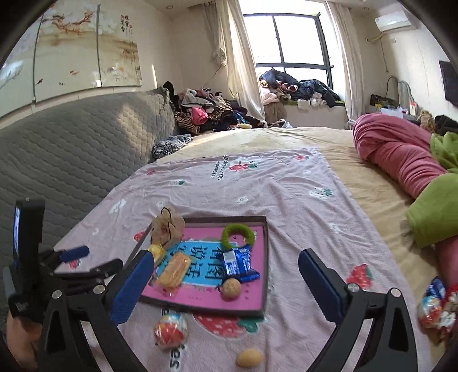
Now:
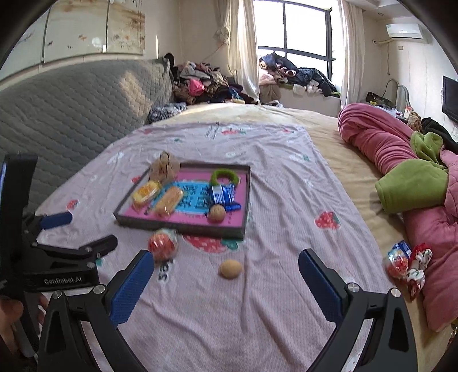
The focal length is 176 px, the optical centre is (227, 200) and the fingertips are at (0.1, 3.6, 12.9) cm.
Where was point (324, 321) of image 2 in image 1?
out of view
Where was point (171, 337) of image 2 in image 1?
out of view
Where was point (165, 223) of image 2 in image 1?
[171, 304]
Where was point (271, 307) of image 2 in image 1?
out of view
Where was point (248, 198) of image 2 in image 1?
[267, 262]
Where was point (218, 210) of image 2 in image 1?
[232, 286]
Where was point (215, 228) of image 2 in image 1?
[229, 310]
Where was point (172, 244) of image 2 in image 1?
[181, 334]
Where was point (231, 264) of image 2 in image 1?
[250, 355]
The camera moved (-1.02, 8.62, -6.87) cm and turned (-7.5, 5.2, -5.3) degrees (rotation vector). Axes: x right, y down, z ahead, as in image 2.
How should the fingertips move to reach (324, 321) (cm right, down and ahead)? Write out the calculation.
Match in image 1: out of view, so can't triangulate
Depth ≈ 17.7 cm
Right of the camera ≈ 13.8 cm
Down from the camera ≈ 17.2 cm
From the fingertips = (right, down, depth) - fingertips = (13.8, 17.2, 17.7) - (0.1, 3.6, 12.9) = (13.7, 13.6, 4.8) cm
Between the fingers? no
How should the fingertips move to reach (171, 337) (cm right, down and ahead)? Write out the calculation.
Match in image 1: out of view, so can't triangulate
Depth ≈ 17.5 cm
Right of the camera ≈ -7.6 cm
Down from the camera ≈ 18.6 cm
From the fingertips = (right, down, depth) - fingertips = (-7.6, 18.6, 17.5) - (0.1, 3.6, 12.9) = (-7.7, 15.0, 4.6) cm
Between the fingers? no
